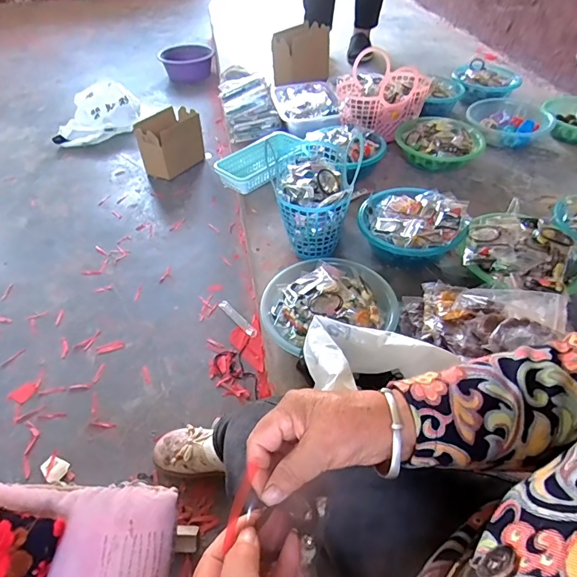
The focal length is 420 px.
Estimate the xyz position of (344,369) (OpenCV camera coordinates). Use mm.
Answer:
(77, 111, 576)

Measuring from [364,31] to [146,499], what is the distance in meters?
2.114

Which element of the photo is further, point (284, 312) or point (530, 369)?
point (284, 312)

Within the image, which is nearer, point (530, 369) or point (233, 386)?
point (530, 369)

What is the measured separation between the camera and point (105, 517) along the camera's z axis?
1.624 ft

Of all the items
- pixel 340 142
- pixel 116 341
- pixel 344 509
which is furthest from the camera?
pixel 340 142

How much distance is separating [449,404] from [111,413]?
794 millimetres

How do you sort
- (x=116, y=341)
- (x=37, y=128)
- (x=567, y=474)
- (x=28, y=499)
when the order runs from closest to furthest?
(x=567, y=474), (x=28, y=499), (x=116, y=341), (x=37, y=128)

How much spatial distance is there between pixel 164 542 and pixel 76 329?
72.9 cm

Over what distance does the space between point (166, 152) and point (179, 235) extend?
362mm

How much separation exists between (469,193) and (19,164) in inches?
66.41

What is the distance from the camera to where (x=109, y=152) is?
1.743m

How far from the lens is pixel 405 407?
309 mm

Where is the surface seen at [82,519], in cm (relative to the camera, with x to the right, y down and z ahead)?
(-24.2, 27.2, 49.4)

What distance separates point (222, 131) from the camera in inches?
70.70

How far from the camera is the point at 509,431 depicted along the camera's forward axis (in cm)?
31.1

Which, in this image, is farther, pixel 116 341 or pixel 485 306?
pixel 116 341

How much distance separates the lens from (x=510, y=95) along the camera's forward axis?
4.630ft

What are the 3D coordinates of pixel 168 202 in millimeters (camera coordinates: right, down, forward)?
(-423, -302, 1480)

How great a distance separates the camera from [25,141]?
1.819m

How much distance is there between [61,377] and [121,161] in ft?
3.383

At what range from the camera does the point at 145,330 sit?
1.053 metres

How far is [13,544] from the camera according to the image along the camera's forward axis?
0.467 m
